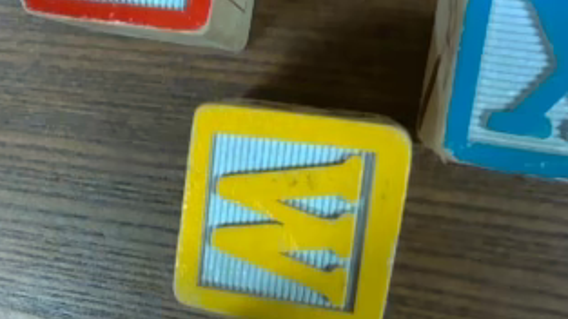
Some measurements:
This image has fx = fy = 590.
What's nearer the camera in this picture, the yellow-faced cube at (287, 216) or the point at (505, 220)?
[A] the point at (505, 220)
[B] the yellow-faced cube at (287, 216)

B

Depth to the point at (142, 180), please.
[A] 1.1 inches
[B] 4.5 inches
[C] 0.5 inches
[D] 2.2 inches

B

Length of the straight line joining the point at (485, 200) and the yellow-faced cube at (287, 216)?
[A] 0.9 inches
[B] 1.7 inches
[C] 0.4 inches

B

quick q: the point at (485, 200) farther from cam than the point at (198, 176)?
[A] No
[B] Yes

B

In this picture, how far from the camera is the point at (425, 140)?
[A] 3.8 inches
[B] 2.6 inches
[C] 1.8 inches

A

